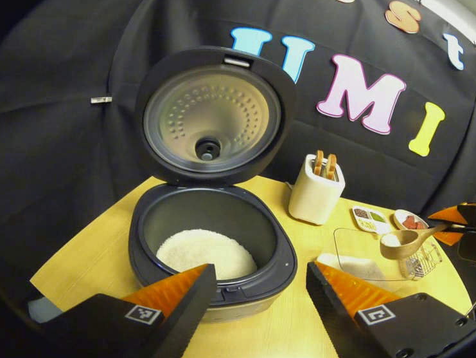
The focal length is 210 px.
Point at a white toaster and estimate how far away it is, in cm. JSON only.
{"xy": [315, 193], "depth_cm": 54.6}
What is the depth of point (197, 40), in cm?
63.8
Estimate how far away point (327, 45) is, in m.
0.64
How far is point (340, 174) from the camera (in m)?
0.61
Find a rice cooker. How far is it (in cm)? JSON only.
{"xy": [211, 252], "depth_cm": 32.3}
